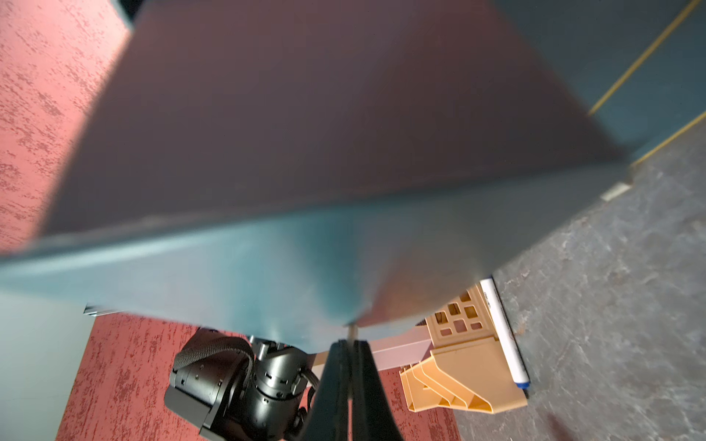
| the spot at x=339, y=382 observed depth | 7.1cm |
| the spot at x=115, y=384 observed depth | 64.4cm |
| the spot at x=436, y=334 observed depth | 32.3cm |
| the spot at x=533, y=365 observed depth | 26.9cm |
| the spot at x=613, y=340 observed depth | 18.3cm |
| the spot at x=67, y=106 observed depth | 27.8cm |
